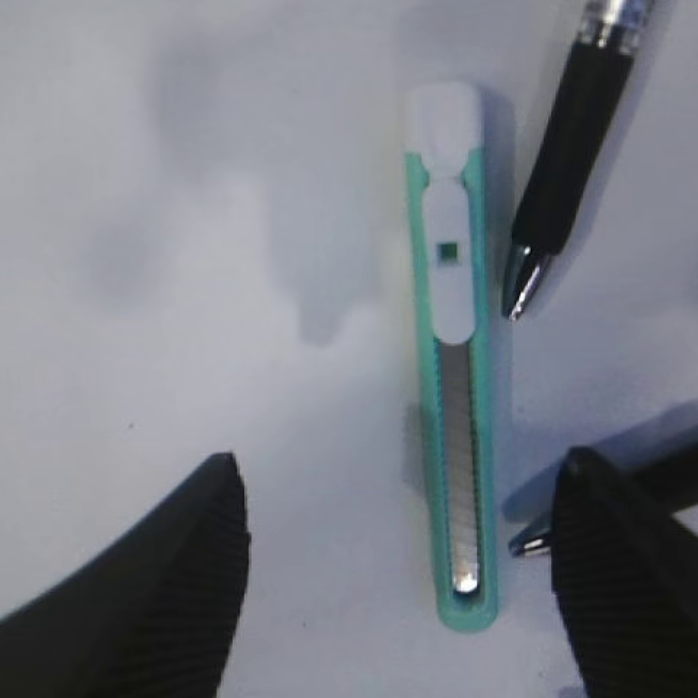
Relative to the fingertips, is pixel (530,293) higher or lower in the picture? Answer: Pixel (530,293) is higher in the picture.
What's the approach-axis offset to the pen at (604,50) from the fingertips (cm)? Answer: Around 4 centimetres forward.
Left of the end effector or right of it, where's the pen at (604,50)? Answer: I'd say right.
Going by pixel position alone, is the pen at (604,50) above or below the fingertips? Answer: In the frame, the pen at (604,50) is above the fingertips.
